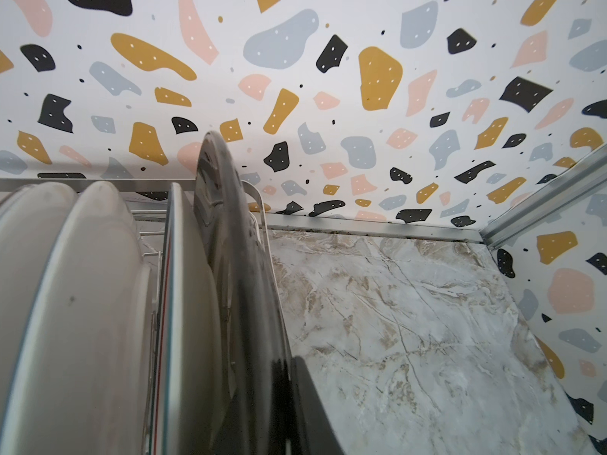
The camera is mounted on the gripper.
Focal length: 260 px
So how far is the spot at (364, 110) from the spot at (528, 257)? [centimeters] ~39 cm
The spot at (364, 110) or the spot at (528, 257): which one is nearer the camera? the spot at (364, 110)
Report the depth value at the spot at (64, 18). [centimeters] ~17 cm
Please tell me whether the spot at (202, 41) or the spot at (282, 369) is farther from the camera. the spot at (202, 41)
